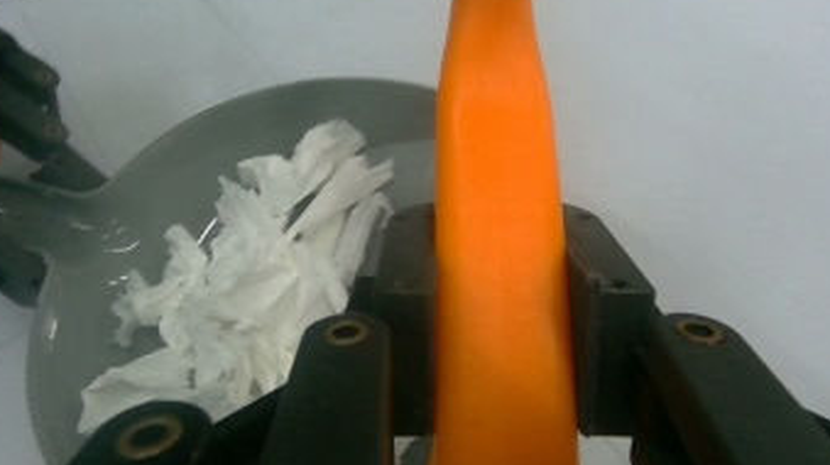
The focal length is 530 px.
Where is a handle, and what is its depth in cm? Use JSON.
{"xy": [505, 402], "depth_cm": 8.0}
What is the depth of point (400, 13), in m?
0.298
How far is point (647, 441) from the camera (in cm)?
7.3
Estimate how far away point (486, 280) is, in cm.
8.7
